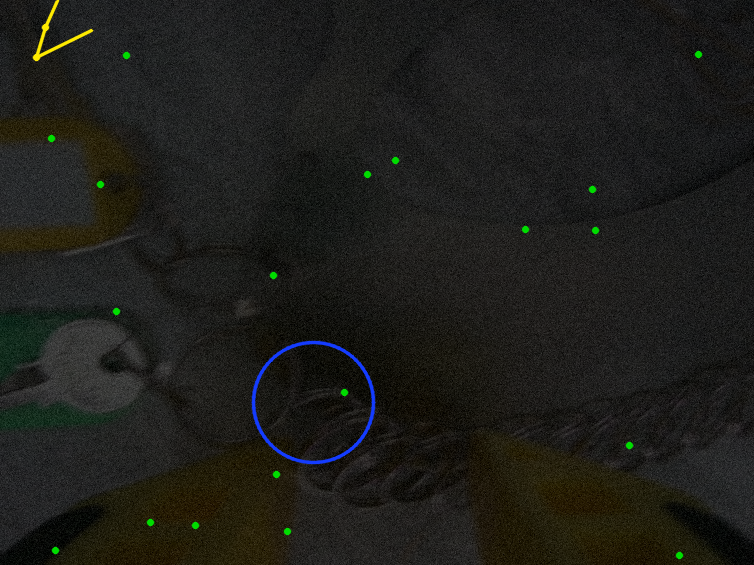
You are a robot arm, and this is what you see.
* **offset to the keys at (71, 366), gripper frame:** 5.9 centimetres to the left; 2.1 centimetres up; 0.2 centimetres forward
